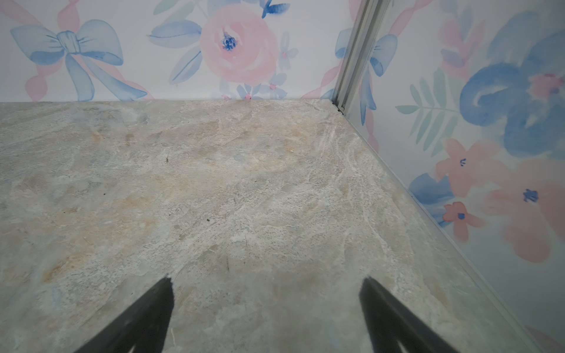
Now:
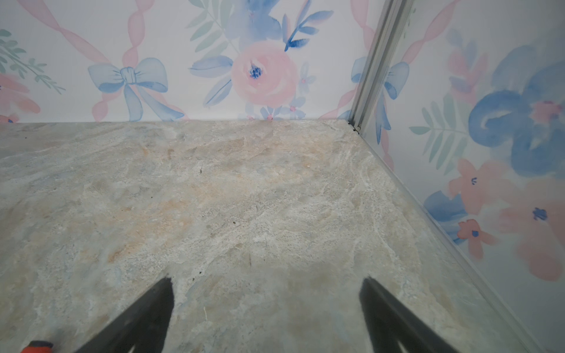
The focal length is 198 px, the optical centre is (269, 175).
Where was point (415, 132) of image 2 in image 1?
[402, 112]
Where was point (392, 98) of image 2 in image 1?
[378, 75]
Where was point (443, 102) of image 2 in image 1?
[434, 79]
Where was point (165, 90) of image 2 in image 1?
[120, 62]
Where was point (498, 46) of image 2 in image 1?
[498, 12]
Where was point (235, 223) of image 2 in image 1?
[209, 221]
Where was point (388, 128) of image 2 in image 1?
[374, 108]
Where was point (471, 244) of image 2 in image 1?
[456, 227]
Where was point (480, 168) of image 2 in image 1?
[470, 149]
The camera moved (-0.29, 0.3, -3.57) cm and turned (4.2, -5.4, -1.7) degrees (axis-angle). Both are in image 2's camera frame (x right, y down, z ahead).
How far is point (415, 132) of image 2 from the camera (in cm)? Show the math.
Same point in image 1: (402, 112)
Lens distortion: small
Corrected for the turn = (402, 112) rotated by (-4.2, 5.4, 1.7) degrees = (430, 128)
Parallax in x = 430 - 415 = 15 px
Pixels from centre = 430 - 269 = 161 px
Depth = (focal length * move right - pixels from centre * move ahead) / parallax = (198 * (-0.29) - 161 * (-3.57)) / 15 = (-57.42 - (-574.77)) / 15 = 517.35 / 15 = 34.5 cm
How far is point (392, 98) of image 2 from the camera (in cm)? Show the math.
Same point in image 1: (378, 75)
Lens distortion: small, but non-square pixels can throw off triangulation
Depth ≈ 39.7 cm
